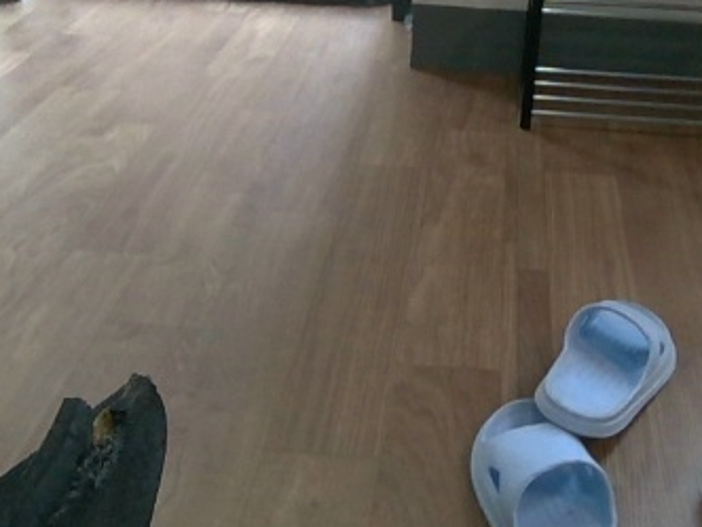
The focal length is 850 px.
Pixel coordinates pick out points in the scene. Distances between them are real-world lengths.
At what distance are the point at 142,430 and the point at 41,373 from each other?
2.675 ft

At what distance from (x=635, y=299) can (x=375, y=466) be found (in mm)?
358

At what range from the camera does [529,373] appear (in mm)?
828

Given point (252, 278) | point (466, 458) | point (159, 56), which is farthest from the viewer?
point (159, 56)

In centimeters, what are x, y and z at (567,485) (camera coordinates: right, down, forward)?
(16.7, 17.0, 64.1)

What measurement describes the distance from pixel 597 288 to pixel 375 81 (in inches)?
24.70

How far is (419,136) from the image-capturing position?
123.9cm

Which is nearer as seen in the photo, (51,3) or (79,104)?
(79,104)

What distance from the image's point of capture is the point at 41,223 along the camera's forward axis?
109.3 centimetres

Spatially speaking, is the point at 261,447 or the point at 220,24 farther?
the point at 220,24

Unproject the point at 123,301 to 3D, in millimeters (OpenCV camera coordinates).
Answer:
(-246, 41, 947)

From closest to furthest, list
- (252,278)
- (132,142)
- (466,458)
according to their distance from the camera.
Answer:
(466,458) → (252,278) → (132,142)

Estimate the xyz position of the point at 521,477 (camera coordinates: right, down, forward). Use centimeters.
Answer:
(12.9, 16.1, 63.4)

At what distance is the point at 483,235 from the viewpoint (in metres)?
1.021

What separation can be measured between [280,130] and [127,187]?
0.802ft

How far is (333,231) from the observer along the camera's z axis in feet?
3.429

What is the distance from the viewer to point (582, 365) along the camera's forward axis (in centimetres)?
73.4

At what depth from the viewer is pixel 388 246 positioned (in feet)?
3.325

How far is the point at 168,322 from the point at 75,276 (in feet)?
0.505

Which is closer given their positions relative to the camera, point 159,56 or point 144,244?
point 144,244

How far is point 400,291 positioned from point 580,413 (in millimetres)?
294

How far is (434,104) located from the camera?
132.5 cm

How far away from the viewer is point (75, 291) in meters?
0.968
